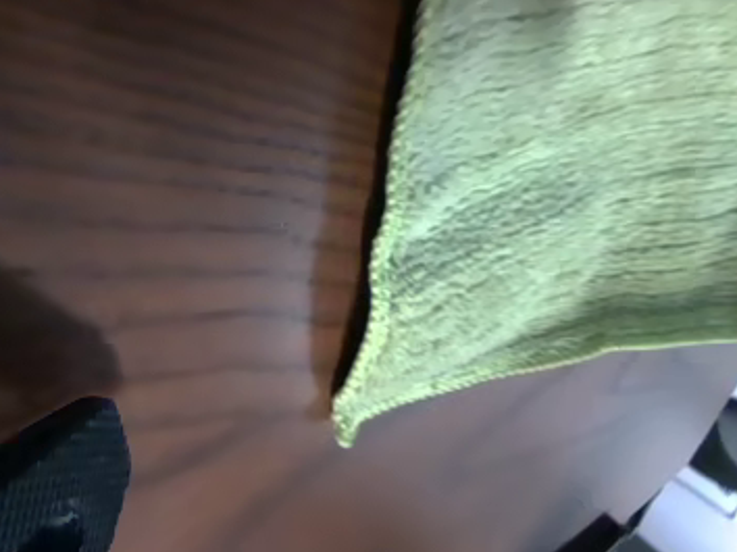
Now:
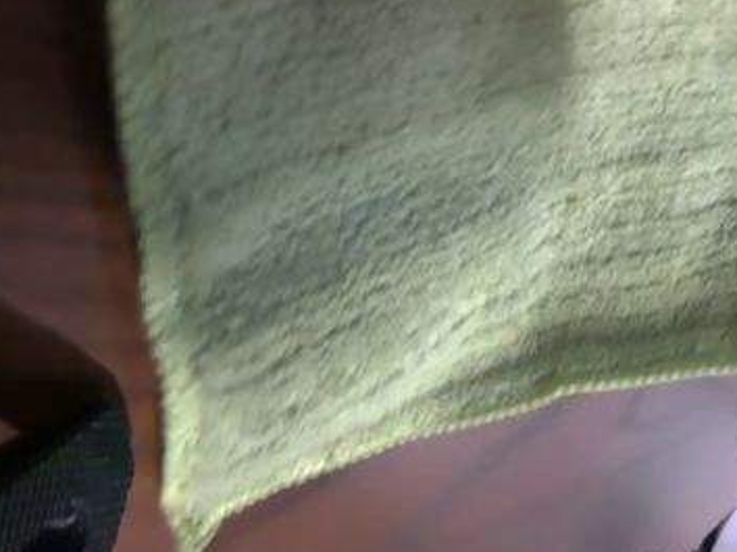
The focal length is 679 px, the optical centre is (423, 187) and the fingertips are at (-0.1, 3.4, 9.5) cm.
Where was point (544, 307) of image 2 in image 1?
[595, 282]
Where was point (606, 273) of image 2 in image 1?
[643, 260]
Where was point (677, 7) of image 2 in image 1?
[720, 56]
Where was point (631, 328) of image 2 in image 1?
[658, 303]
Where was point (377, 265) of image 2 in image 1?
[500, 241]
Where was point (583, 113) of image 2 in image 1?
[642, 134]
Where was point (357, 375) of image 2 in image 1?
[478, 321]
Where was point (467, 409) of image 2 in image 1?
[534, 357]
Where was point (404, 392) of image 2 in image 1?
[495, 340]
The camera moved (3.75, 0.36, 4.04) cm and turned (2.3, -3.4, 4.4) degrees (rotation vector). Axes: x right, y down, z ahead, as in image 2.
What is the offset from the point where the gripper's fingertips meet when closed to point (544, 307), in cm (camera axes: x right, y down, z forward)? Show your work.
Same point in image 1: (595, 282)
Lens distortion: small
Without the rotation = (595, 282) rotated by (-2.3, 3.4, -4.4) degrees = (648, 296)
Parallax in x = 648 − 544 = 104 px
Pixels from centre = 648 − 423 = 225 px
Depth = (focal length × move right − pixels from centre × move ahead) / parallax = (679 × 3.75 − 225 × 4.04) / 104 = (2546.25 − 909) / 104 = 1637.25 / 104 = 15.7 cm
Right of the camera = (x − centre x) × depth / focal length = (544 − 423) × 15.7 / 679 = 2.8 cm
Down from the camera = (y − centre y) × depth / focal length = (307 − 187) × 15.7 / 679 = 2.8 cm
From the fingertips = (right, down, depth) − fingertips = (2.8, 2.8, 15.7) − (-0.1, 3.4, 9.5) = (2.9, -0.6, 6.2) cm
Would closing now pinch that exact spot? no
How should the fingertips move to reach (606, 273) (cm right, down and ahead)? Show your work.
Same point in image 1: (643, 260)
Lens distortion: small
Without the rotation = (643, 260) rotated by (-2.3, 3.4, -4.4) degrees = (696, 270)
Parallax in x = 696 − 606 = 90 px
Pixels from centre = 696 − 423 = 273 px
Depth = (focal length × move right − pixels from centre × move ahead) / parallax = (679 × 3.75 − 273 × 4.04) / 90 = (2546.25 − 1102.92) / 90 = 1443.33 / 90 = 16.0 cm
Right of the camera = (x − centre x) × depth / focal length = (606 − 423) × 16.0 / 679 = 4.3 cm
Down from the camera = (y − centre y) × depth / focal length = (273 − 187) × 16.0 / 679 = 2.0 cm
From the fingertips = (right, down, depth) − fingertips = (4.3, 2.0, 16.0) − (-0.1, 3.4, 9.5) = (4.4, -1.4, 6.5) cm
Would closing now pinch that exact spot? no
